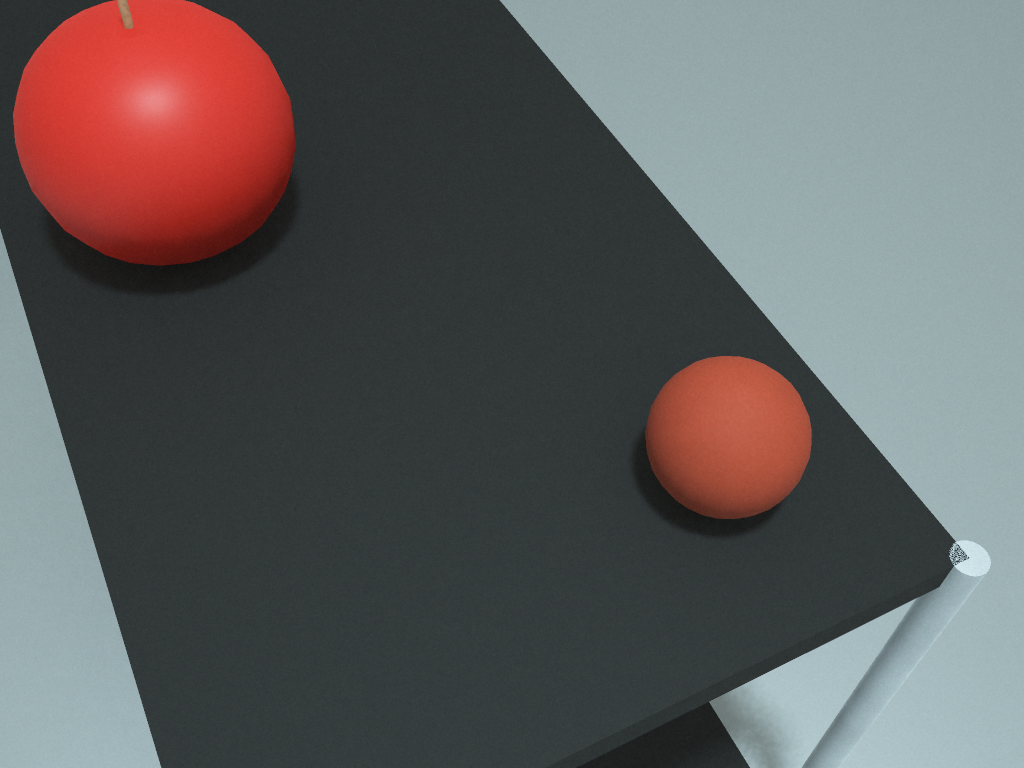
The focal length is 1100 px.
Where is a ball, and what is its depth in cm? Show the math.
Position in the image: (728, 437)
Endpoints: (646, 437), (811, 437)
Size in the image = 811 - 646 = 165 px
Real size ≈ 3.8 cm
Depth = focal length · real size / size in the image = 1100 · 3.8 / 165 = 25.3 cm
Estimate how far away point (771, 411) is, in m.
0.25
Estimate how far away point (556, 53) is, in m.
0.77
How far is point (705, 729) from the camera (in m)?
0.46
